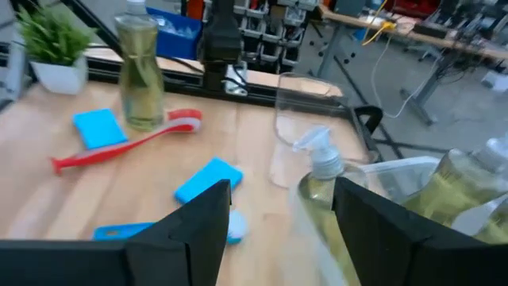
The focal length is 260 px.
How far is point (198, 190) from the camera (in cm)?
39.5
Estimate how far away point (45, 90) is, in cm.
51.9
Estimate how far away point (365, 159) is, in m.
0.56
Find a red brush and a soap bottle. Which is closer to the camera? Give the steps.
Red brush: pixel (184, 118), depth ≈ 49.8 cm
Soap bottle: pixel (141, 83), depth ≈ 43.9 cm
Depths: 43.9 < 49.8
Closer: soap bottle
